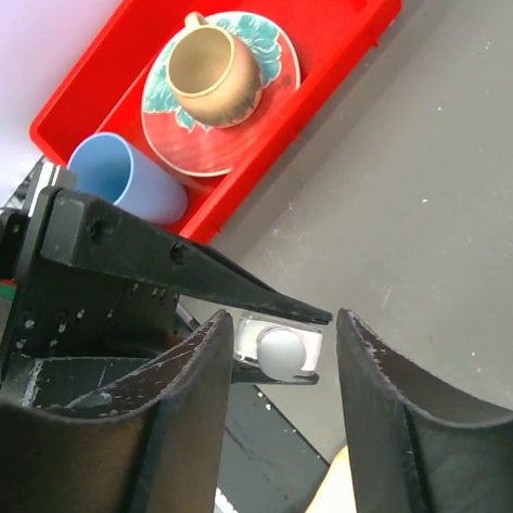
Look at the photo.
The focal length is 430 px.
> Please estimate how far the brown cup @ (213, 71) lies from the blue cup @ (112, 169). Give it in centimeters.
16.3 centimetres
> In this image, is the brown cup @ (213, 71) narrower than 20 centimetres?
yes
> please estimate depth for the brown cup @ (213, 71)
Give it in centimeters.
49.2 centimetres
> The blue cup @ (112, 169) — depth? Give it in centimeters.
48.1 centimetres
